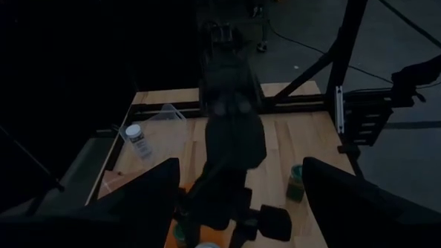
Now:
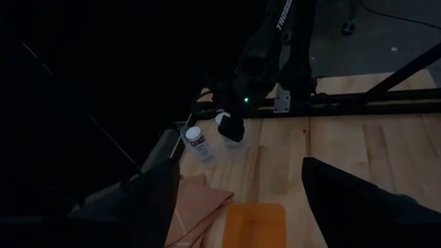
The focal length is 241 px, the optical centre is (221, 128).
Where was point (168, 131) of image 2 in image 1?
[92, 140]
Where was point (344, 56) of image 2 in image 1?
[259, 71]
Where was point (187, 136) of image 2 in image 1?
[127, 133]
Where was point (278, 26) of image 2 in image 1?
moved
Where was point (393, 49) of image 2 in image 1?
[295, 67]
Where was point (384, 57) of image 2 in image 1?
[289, 73]
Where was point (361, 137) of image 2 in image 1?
[273, 130]
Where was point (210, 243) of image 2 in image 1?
hidden
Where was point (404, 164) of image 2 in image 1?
[301, 148]
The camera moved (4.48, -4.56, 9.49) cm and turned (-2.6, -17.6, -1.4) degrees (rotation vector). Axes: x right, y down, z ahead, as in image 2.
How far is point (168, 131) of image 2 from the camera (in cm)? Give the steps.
Same point in image 1: (92, 140)
Lens distortion: small
Corrected for the turn = (92, 140) rotated by (2.6, 17.6, 1.4) degrees = (176, 126)
Disparity in x = 176 - 168 = 8 px, too small to triangulate
Depth ≈ 220.4 cm
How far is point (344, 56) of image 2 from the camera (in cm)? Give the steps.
Same point in image 1: (259, 71)
Lens distortion: small
Corrected for the turn = (259, 71) rotated by (2.6, 17.6, 1.4) degrees = (344, 55)
Disparity in y = 55 - 56 = -1 px, too small to triangulate
Depth ≈ 215.9 cm
